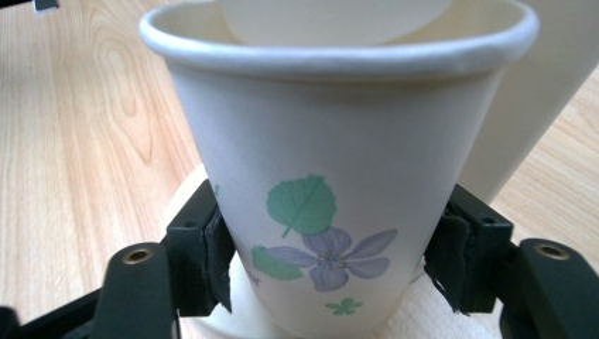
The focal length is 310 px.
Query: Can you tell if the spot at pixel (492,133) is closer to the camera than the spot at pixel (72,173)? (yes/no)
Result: Yes.
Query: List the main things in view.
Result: flowered paper cup, black gripper fingers, white objects behind and below, wood-grain surface
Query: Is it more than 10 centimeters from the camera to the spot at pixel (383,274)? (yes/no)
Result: No.
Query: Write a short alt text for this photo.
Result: A white paper cup with a purple flower and green leaves sits between black gripper fingers above a wood-grain surface.
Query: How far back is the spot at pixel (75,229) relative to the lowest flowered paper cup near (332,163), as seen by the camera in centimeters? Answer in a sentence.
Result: Measured from the camera, the spot at pixel (75,229) sits behind the lowest flowered paper cup near (332,163) by 10.2 centimeters.
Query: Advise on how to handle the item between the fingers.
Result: grip the sides gently to avoid crushing it
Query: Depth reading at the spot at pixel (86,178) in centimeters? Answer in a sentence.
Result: From the lens, the spot at pixel (86,178) is about 16.9 centimeters away.
